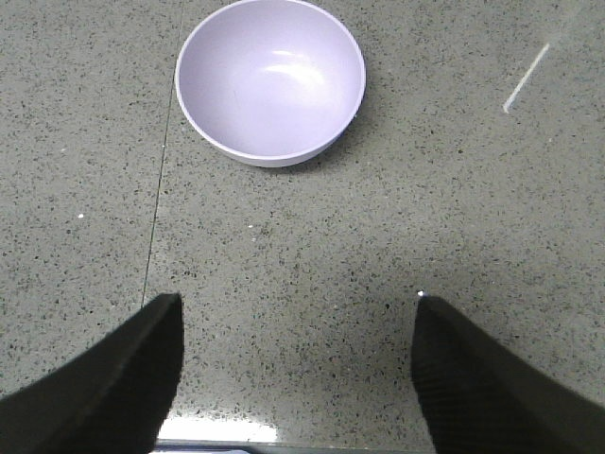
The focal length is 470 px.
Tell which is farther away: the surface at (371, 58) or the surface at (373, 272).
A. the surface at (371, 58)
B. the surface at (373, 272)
A
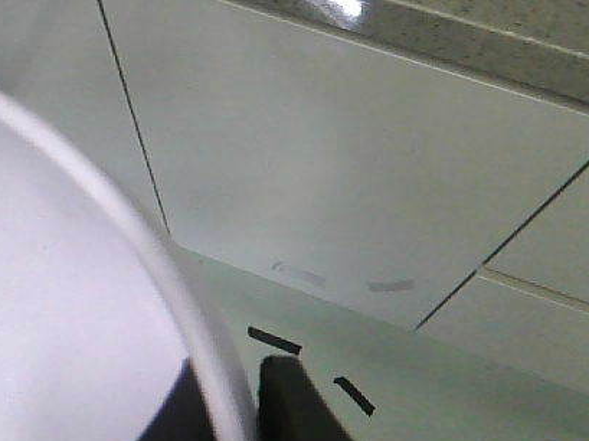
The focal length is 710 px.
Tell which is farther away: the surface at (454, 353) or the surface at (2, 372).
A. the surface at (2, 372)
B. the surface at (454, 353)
B
